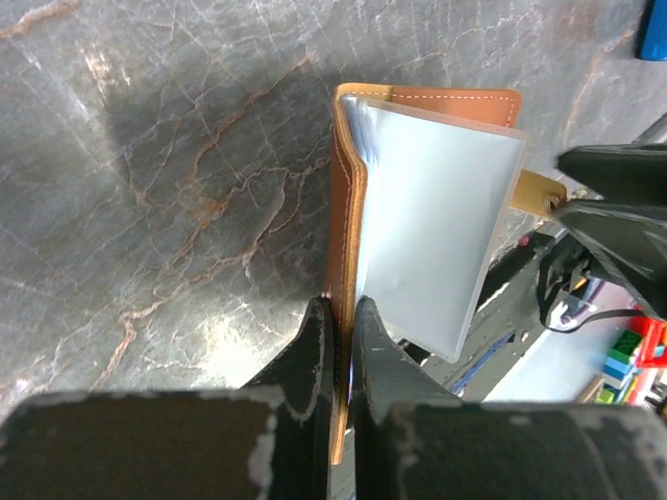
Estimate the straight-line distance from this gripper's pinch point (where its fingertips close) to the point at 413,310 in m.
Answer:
0.026

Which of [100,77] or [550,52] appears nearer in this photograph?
[100,77]

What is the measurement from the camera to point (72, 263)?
0.454ft

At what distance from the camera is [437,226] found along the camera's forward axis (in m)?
0.147

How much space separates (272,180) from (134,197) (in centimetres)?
5.1

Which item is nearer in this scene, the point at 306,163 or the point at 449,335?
the point at 449,335

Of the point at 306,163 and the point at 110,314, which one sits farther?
the point at 306,163

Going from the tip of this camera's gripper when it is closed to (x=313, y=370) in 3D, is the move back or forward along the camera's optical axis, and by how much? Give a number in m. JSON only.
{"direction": "back", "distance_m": 0.063}

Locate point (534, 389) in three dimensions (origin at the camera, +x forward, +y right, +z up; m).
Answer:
(0.508, 0.231, -0.160)

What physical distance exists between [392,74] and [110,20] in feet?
0.378

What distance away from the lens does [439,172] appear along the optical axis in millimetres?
141

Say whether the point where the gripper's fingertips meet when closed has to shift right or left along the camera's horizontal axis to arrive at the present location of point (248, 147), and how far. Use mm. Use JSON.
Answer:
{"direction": "left", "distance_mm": 34}

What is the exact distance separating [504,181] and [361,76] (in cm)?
8.1

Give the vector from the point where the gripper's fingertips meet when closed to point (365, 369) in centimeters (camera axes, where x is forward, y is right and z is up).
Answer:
(-6.2, 0.2, -0.4)

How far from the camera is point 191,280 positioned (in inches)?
6.58

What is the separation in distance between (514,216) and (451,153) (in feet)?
0.692

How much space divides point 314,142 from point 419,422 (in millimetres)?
161

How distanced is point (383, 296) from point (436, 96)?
0.076m

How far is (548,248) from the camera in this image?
39.0cm

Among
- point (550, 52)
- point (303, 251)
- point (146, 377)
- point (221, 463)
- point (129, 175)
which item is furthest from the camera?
point (550, 52)

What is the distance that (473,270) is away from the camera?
0.152 meters

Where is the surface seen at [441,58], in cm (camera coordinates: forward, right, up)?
(21.6, 5.2, 9.2)

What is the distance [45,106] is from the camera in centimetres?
12.1

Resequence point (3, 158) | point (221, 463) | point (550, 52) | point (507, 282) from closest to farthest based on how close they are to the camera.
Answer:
point (221, 463), point (3, 158), point (550, 52), point (507, 282)

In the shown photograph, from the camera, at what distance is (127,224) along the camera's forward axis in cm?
14.5

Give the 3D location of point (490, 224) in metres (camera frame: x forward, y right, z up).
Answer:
(0.146, 0.051, 0.008)

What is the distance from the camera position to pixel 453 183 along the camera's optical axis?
0.142 metres
